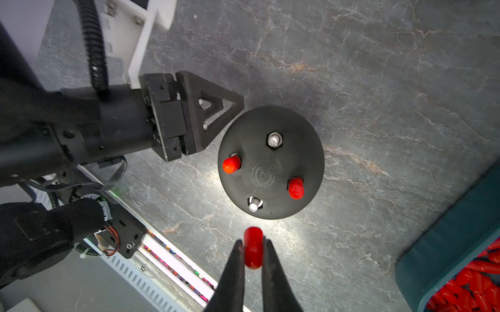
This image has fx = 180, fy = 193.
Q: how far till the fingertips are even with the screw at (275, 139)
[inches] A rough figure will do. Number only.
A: 3
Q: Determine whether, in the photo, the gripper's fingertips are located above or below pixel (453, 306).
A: above
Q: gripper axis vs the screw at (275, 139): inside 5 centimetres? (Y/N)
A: Y
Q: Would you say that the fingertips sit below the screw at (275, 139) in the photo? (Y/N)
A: Y
